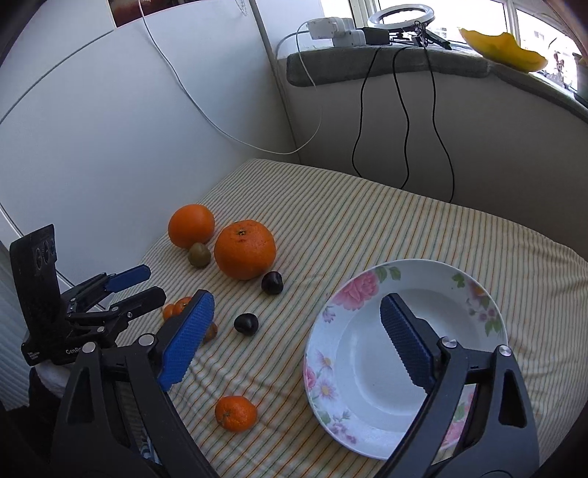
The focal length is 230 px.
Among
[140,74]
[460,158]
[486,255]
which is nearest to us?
[486,255]

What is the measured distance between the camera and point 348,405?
13.1cm

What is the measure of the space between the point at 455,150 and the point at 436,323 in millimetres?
326

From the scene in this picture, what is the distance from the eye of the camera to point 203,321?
0.09 meters

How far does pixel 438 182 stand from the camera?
0.39m

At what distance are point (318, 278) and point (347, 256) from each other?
4.0cm

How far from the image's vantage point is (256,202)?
0.35 m

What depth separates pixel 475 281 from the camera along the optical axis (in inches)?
5.74

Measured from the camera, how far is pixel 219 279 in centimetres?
26.3

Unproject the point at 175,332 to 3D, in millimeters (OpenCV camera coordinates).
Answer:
(-46, 38, 72)

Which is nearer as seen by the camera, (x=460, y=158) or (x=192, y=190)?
(x=460, y=158)

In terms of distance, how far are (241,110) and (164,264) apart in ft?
1.15

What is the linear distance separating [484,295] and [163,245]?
0.44 m

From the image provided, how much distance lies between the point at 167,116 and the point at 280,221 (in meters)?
0.28

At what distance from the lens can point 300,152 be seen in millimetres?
567

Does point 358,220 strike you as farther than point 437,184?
No

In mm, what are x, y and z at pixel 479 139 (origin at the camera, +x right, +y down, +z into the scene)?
(317, -161, 267)

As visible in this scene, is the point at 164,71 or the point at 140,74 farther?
the point at 164,71

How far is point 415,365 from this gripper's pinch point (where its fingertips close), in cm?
7.8

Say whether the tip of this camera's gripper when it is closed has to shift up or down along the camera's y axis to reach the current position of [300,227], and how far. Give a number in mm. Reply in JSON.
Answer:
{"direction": "up", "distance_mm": 44}

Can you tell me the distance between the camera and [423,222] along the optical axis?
0.24 m

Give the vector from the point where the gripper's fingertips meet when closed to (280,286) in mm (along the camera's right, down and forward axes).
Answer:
(-16, 18, 100)

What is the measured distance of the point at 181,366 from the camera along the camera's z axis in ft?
0.22

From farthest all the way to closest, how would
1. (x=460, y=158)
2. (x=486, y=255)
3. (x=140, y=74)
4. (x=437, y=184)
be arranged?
(x=437, y=184) > (x=460, y=158) > (x=140, y=74) > (x=486, y=255)

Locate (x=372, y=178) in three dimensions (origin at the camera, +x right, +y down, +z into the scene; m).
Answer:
(0.172, -0.121, 0.472)

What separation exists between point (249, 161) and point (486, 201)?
1.663 feet

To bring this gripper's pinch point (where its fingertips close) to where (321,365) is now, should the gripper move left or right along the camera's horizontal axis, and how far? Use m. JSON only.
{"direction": "right", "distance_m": 0.019}
